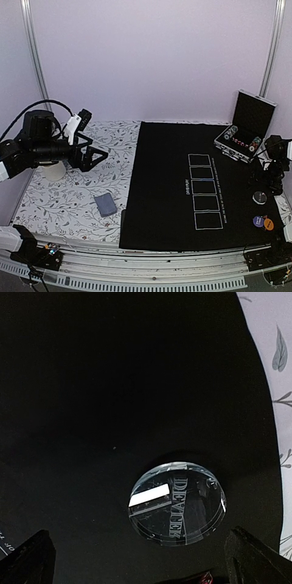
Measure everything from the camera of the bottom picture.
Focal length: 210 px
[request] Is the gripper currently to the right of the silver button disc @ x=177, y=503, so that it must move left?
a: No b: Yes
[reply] a
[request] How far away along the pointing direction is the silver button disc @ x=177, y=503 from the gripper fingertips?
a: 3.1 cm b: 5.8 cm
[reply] a
